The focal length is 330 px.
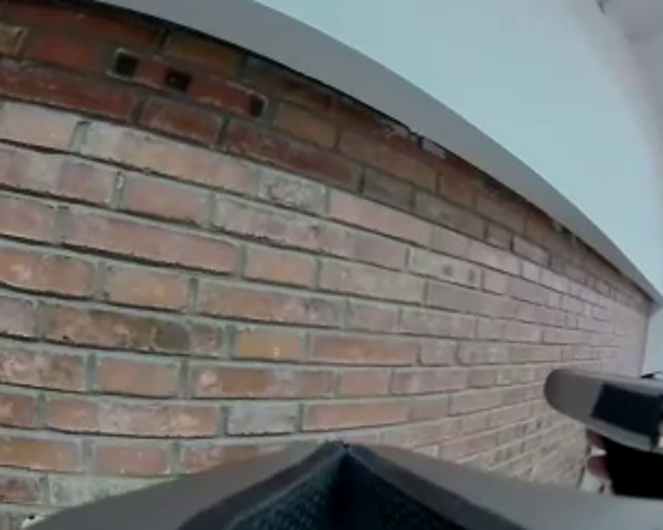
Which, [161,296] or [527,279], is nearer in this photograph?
[161,296]

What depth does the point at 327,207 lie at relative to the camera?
53.3cm

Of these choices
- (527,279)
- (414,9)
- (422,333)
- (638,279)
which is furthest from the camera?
(638,279)

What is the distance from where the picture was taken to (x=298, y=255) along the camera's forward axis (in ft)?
1.664

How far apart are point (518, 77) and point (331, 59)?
0.420m

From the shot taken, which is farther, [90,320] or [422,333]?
[422,333]

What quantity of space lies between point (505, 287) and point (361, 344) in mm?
467

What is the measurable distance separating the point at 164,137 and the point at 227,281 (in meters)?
0.217

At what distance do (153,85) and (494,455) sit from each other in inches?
44.46

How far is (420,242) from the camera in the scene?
0.635 m

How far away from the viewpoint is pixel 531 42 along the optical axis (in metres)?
0.600

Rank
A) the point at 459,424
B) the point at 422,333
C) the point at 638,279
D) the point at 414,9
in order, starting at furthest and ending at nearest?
the point at 638,279, the point at 459,424, the point at 422,333, the point at 414,9

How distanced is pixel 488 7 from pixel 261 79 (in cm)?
47.8

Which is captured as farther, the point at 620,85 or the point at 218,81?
the point at 620,85

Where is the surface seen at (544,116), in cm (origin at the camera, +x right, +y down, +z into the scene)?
(46.9, -33.8, 62.0)

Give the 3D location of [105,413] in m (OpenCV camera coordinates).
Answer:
(-0.299, 0.192, 0.360)

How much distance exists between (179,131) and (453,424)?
2.600ft

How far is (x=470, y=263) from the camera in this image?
716 mm

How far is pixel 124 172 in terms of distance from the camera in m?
0.386

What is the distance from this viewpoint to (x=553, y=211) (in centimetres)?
80.0

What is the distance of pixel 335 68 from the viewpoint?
43.7 centimetres

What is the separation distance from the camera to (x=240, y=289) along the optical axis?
0.459 m

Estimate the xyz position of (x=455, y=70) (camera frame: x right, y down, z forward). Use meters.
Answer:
(0.199, -0.321, 0.476)
